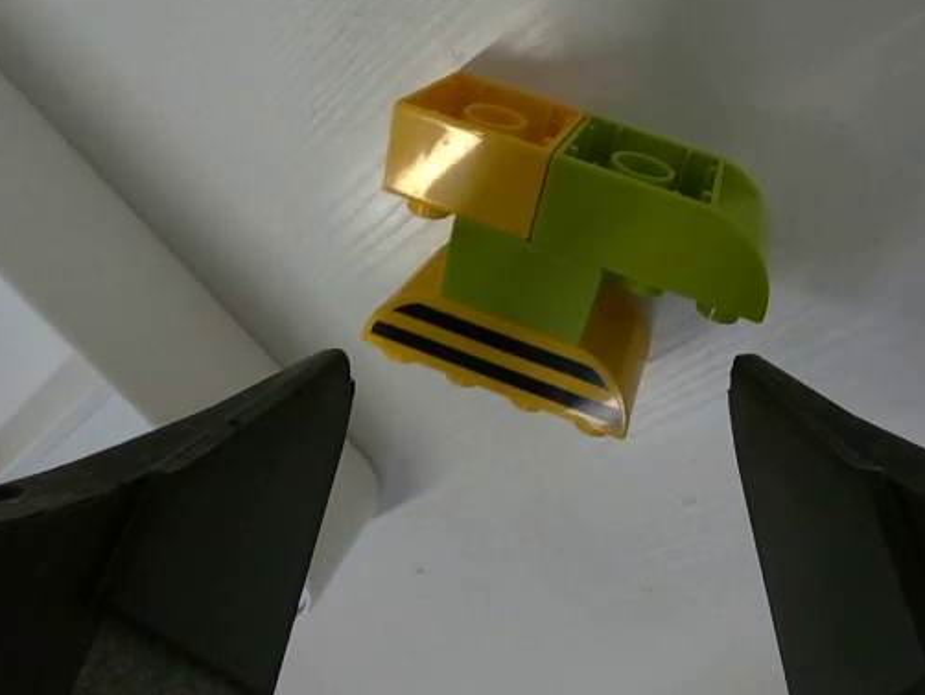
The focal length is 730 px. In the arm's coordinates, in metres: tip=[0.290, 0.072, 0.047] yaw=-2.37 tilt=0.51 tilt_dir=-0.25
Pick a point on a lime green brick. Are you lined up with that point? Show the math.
Lime green brick: at (505, 277)
Spot straight below the gripper: (543, 358)
Gap right in the picture: about -0.007 m
Gap up in the picture: about 0.018 m
Picture right, in the arm's axes = (cos(yaw), sin(yaw)) = (cos(-2.37), sin(-2.37)) = (-0.717, -0.697)
Picture up, in the arm's axes = (-sin(yaw), cos(yaw)) = (0.697, -0.717)
Move = gap right * picture right + gap up * picture up = -0.007 * (-0.717, -0.697) + 0.018 * (0.697, -0.717) = (0.018, -0.008) m
Goal = tip + move = (0.290, 0.072) + (0.018, -0.008) = (0.308, 0.064) m
Distance to move = sqrt(0.018^2 + (-0.008)^2) = 0.01970 m
Lined up (within 0.02 m)? 0.01970 < 0.02, so yes
